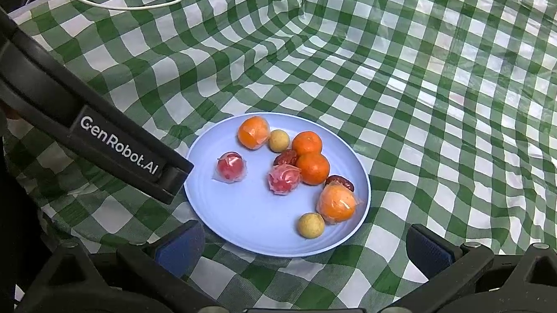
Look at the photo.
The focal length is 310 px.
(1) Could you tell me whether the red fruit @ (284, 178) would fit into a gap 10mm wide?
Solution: no
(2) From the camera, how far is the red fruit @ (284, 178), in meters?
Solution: 0.317m
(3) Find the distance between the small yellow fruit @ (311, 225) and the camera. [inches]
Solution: 11.3in
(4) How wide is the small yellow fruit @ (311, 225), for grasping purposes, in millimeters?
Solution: 25mm
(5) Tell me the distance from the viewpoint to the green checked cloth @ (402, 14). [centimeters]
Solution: 59.3cm
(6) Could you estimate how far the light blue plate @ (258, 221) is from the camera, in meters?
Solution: 0.301m
